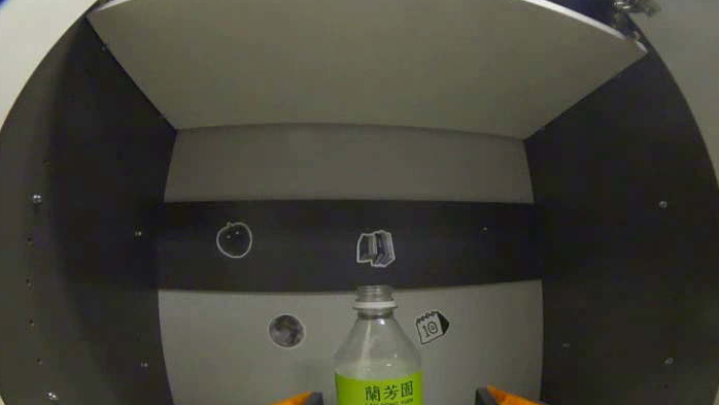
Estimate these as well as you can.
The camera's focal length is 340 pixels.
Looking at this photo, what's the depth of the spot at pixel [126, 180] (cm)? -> 28.1 cm
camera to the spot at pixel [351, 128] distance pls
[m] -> 0.421 m
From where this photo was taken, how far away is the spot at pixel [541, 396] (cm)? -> 33.7 cm
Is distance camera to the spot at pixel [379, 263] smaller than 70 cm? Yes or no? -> yes
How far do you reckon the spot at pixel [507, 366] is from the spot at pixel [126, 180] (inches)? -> 20.5 in
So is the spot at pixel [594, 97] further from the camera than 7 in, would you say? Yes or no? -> yes
